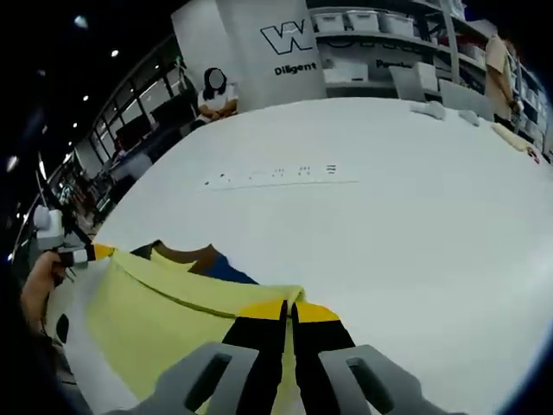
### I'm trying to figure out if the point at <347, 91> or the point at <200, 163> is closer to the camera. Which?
The point at <200, 163>.

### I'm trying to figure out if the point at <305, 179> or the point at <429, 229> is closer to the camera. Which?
The point at <429, 229>.

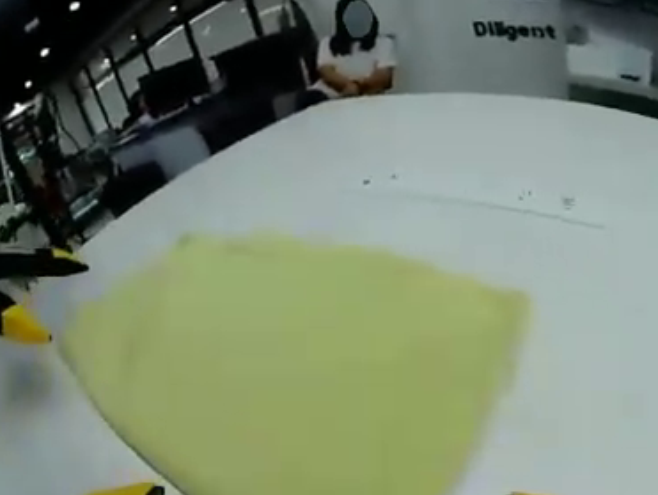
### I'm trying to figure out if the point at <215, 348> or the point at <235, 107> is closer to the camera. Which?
The point at <215, 348>.

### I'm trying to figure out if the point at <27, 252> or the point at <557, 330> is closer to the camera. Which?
The point at <557, 330>.

